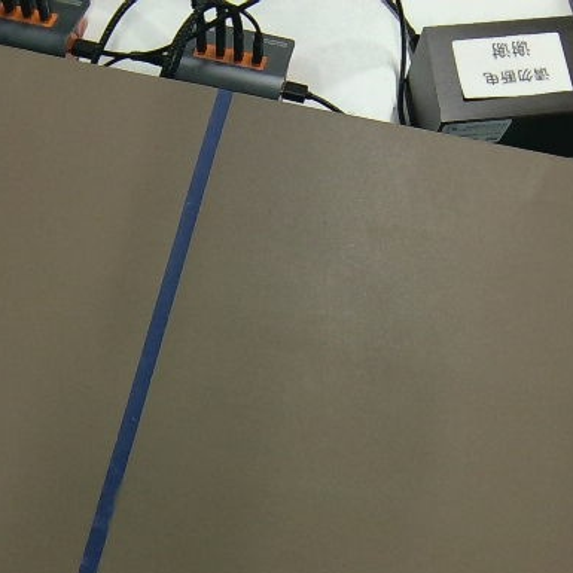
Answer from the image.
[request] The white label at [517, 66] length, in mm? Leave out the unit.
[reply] 80
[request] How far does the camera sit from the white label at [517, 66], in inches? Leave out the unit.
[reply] 19.6
